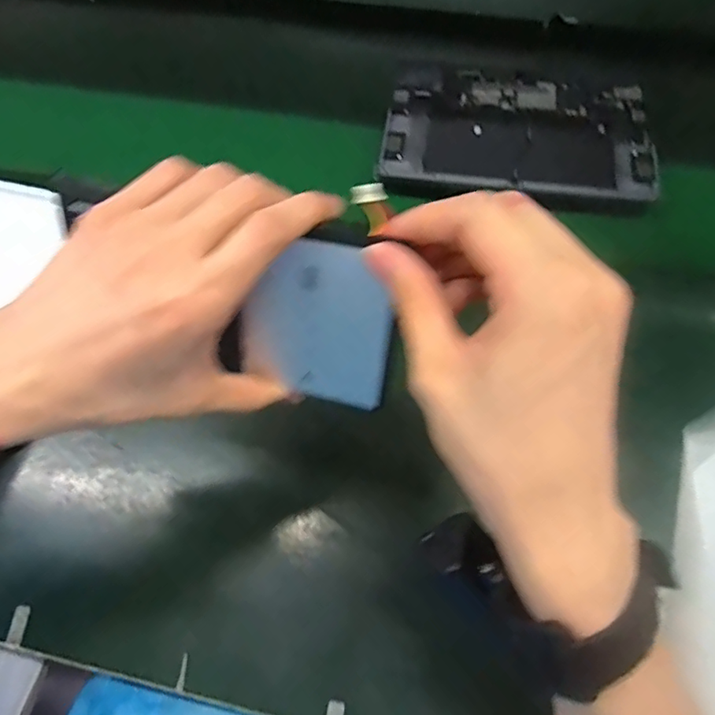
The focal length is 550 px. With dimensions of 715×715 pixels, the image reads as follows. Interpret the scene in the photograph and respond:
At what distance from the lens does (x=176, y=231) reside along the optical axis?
0.217m

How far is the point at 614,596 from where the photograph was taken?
19.5 cm

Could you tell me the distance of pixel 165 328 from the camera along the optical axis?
0.689 feet

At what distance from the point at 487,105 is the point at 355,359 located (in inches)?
15.95

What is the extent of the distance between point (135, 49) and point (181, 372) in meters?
0.668

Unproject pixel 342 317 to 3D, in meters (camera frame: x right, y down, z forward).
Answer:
(-0.007, -0.019, 0.256)

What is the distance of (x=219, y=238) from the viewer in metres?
0.216

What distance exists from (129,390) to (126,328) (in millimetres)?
30

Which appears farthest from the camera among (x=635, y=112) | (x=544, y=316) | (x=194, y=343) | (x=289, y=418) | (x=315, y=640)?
(x=635, y=112)

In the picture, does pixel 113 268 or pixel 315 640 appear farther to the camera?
pixel 315 640

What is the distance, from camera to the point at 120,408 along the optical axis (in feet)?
0.748

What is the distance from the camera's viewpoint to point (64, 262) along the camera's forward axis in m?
0.221

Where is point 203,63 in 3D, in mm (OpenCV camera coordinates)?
(-203, -388, 719)

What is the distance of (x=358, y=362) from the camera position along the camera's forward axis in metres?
0.265

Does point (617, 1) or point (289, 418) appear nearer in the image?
point (289, 418)

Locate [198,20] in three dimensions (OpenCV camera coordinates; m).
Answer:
(-0.206, -0.438, 0.709)

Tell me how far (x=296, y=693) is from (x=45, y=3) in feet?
2.808

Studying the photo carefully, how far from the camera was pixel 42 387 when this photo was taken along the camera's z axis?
21.3 cm

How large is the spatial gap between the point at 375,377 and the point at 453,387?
7.5 centimetres

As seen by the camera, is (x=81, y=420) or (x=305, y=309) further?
(x=305, y=309)

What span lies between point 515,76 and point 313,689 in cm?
57.9

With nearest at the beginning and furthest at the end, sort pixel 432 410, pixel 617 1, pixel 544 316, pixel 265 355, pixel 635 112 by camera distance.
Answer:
pixel 544 316 < pixel 432 410 < pixel 265 355 < pixel 635 112 < pixel 617 1

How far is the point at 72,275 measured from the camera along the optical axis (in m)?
0.216
